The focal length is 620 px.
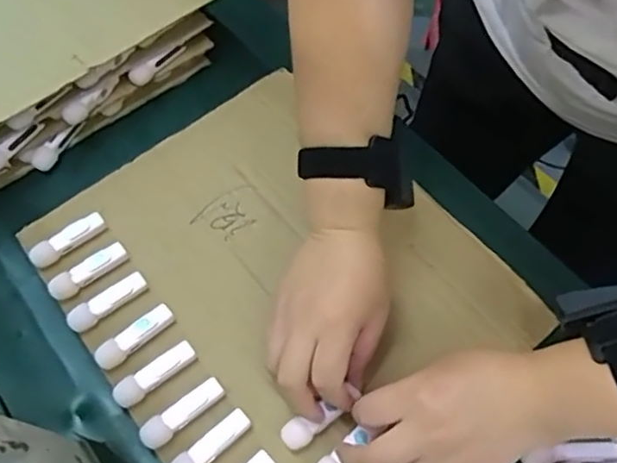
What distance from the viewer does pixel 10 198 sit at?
1.814 feet

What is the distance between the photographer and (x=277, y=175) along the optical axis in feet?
1.775

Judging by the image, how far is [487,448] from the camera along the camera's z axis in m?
0.363

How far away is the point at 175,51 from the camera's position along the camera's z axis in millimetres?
584

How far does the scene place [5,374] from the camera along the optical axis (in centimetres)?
48.5

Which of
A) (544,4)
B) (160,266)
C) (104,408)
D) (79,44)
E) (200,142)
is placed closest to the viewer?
(544,4)

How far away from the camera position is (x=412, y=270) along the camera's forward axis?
49.7 cm

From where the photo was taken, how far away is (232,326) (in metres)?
0.479

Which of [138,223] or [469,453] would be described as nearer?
[469,453]

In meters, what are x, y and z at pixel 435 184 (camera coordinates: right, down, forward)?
(0.110, -0.041, 0.530)

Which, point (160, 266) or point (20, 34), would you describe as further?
point (20, 34)

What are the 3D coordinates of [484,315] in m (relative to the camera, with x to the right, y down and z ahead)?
(0.137, 0.066, 0.476)

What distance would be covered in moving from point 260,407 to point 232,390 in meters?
0.024

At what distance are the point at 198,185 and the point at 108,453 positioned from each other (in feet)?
0.754

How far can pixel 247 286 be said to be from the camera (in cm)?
49.5

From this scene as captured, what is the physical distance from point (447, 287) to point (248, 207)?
18.1 centimetres

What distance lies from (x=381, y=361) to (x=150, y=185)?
0.254 m

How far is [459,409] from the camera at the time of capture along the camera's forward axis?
1.192 feet

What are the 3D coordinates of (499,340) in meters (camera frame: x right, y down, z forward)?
(0.145, 0.083, 0.463)

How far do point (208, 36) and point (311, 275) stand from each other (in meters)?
0.294

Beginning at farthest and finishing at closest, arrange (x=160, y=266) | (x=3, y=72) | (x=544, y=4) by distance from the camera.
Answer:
1. (x=3, y=72)
2. (x=160, y=266)
3. (x=544, y=4)

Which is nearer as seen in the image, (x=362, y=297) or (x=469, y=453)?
(x=469, y=453)

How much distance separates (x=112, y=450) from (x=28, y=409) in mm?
78
